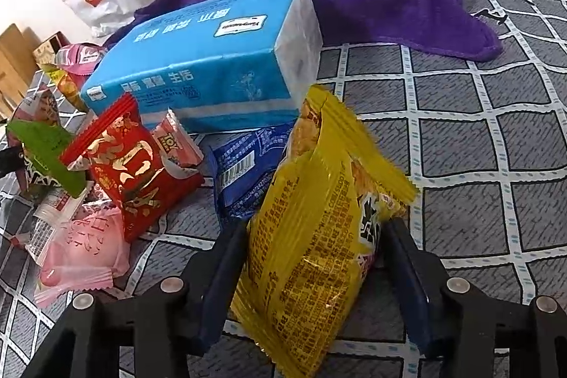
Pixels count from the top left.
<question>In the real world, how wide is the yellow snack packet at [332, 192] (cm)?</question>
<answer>4</answer>
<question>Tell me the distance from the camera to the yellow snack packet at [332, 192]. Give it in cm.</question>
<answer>10</answer>
